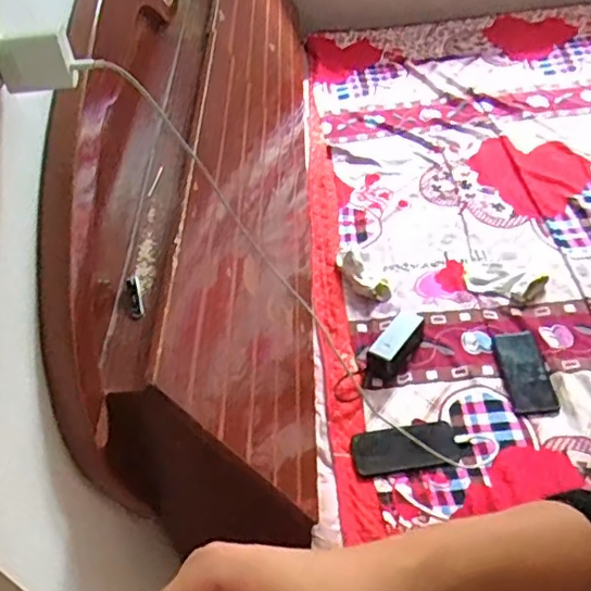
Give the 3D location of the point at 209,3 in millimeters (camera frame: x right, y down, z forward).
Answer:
(-197, -667, 1509)

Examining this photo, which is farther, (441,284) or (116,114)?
(441,284)

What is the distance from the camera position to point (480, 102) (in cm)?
173.1

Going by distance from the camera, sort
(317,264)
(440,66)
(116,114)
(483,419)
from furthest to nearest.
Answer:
(440,66)
(317,264)
(483,419)
(116,114)

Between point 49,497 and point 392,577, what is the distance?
0.47m

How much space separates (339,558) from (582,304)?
1091 mm

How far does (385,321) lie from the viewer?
124.7 cm

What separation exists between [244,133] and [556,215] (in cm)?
68.3

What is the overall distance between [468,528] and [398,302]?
989 millimetres

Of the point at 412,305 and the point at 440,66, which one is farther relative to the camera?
the point at 440,66

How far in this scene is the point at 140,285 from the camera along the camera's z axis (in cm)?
83.4

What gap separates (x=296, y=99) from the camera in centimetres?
172.6

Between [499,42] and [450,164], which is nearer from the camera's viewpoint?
[450,164]

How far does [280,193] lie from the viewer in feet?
4.69

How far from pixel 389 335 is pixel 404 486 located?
0.27 m

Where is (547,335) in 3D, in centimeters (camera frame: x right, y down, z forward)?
(45.8, 7.2, 119.1)

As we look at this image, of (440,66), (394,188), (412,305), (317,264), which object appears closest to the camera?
(412,305)

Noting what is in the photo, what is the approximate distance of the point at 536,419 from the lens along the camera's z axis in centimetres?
107.7

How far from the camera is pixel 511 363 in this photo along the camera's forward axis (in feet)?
3.75

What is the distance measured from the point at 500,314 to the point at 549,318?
0.09m

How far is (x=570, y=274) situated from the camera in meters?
1.29

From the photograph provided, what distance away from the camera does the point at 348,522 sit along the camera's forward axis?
0.97 meters

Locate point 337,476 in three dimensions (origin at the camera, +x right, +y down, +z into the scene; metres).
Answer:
(0.066, 0.284, 1.029)
